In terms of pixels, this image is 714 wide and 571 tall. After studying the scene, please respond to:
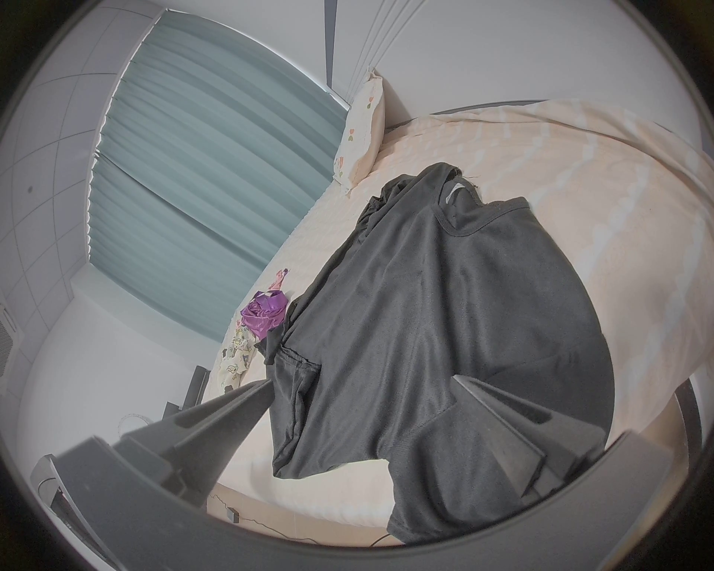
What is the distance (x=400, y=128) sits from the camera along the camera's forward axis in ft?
1.974

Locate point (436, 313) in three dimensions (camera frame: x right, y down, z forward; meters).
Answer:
(0.072, 0.025, 0.164)

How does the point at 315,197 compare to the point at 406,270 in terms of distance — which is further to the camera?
the point at 315,197

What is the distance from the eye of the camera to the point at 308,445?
0.191m

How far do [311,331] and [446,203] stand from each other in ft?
0.989

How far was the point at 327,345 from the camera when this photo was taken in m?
0.284

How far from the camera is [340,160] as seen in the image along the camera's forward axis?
655mm

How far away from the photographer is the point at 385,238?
29.6cm

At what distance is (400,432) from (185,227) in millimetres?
2287

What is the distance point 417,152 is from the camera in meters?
0.414

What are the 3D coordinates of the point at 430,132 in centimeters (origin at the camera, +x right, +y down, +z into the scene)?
(20.2, -41.5, 41.8)

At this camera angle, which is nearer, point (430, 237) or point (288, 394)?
point (430, 237)

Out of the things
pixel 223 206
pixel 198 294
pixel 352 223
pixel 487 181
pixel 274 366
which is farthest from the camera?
pixel 198 294

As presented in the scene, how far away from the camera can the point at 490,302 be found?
13.3 cm

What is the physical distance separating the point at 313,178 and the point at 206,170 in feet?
3.096

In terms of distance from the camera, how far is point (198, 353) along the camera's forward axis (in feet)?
7.245

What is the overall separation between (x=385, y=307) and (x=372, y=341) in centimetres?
4.2

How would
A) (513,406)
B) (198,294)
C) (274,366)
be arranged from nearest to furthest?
(513,406), (274,366), (198,294)

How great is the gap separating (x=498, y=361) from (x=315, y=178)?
1.718 metres

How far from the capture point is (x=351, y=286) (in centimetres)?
31.2

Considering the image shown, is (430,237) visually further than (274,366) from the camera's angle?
No

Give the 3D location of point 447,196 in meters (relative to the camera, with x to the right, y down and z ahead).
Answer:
(0.128, -0.125, 0.240)

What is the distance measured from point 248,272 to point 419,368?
212.7 cm
